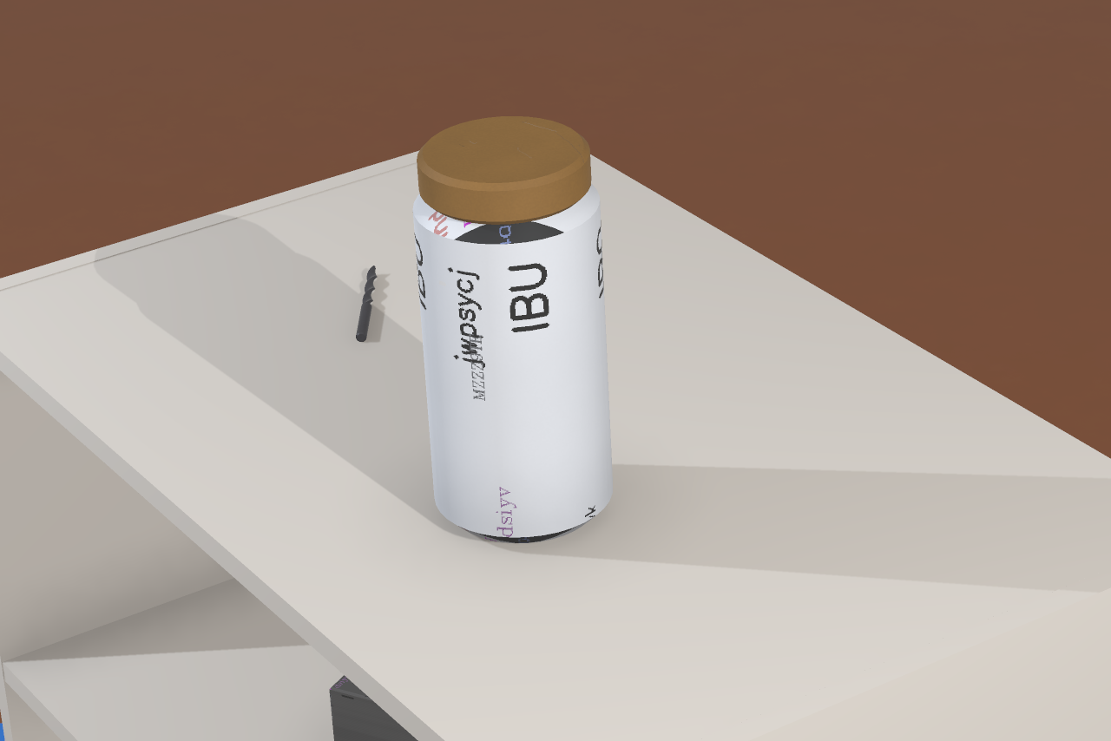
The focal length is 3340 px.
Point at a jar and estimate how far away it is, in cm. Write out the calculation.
Pixel: (513, 328)
Opposite edges: (502, 116), (521, 542)
Span in the image = √((521 − 502)² + (542 − 116)²) = 426 px
Real span ≈ 14.6 cm
Depth = focal length × real span / span in the image = 3340 × 14.6 / 426 = 114.5 cm
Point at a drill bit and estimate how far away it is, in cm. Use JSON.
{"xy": [366, 306], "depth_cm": 131.2}
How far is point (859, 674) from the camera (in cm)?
107.2
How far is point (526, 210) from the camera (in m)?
1.093
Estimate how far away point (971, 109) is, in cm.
417.4
